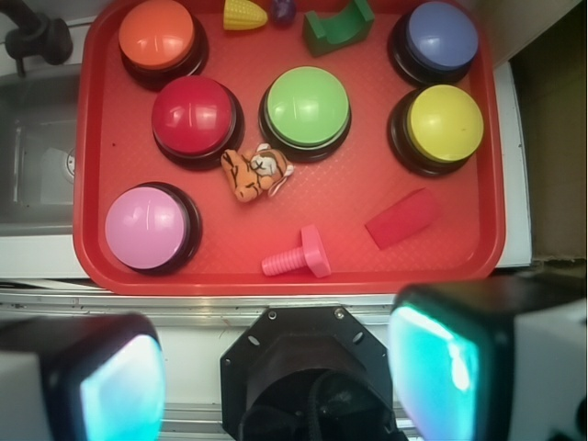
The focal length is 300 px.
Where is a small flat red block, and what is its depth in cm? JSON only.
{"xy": [401, 218], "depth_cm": 27.9}
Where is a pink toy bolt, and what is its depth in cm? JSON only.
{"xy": [299, 256], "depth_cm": 26.1}
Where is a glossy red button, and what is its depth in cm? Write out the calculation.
Position in the image: (193, 115)
Endpoints: (194, 75), (194, 160)
Apparent size = 160 - 75 = 85 px
Real size ~ 7.3 cm
Depth = focal length * real size / apparent size = 300 * 7.3 / 85 = 25.8 cm
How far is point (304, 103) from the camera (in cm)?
25.5
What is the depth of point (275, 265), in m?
0.27
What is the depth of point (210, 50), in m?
0.29
